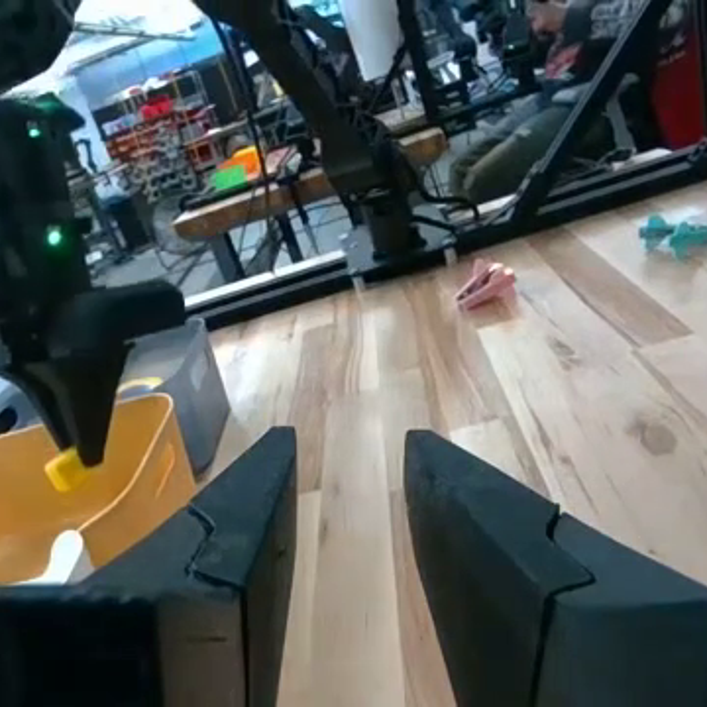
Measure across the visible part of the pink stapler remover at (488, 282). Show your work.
True size ≈ 4.7 cm
Endpoints: (475, 307), (499, 264)
Size in pixels = √((499 - 475)² + (307 - 264)²) = 49 px
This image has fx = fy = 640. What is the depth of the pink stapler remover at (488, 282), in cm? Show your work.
Distance = focal length × true size / size in pixels = 640 × 4.7 / 49 = 61.4 cm
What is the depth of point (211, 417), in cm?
52.5
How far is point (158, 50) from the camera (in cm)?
422.6
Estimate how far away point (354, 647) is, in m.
0.299
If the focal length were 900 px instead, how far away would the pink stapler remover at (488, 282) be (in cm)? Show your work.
Distance = focal length × true size / size in pixels = 900 × 4.7 / 49 = 86.3 cm
